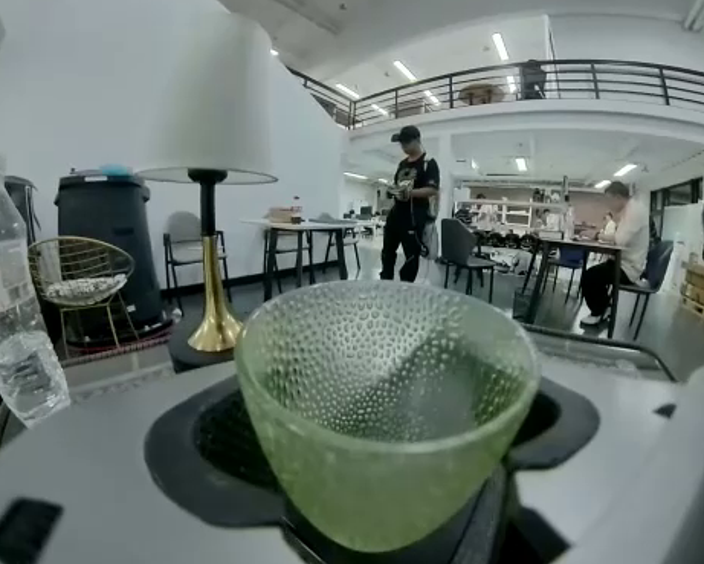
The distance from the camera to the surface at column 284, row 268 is 2.9 m.
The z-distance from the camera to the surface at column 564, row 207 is 2.5 m.
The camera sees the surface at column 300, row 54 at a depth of 4.9 m.
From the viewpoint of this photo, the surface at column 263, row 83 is 0.2 m away.
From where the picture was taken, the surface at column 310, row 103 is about 2.4 m away.
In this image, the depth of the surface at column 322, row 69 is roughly 4.9 m.
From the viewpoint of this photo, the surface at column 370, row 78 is 5.6 m away.
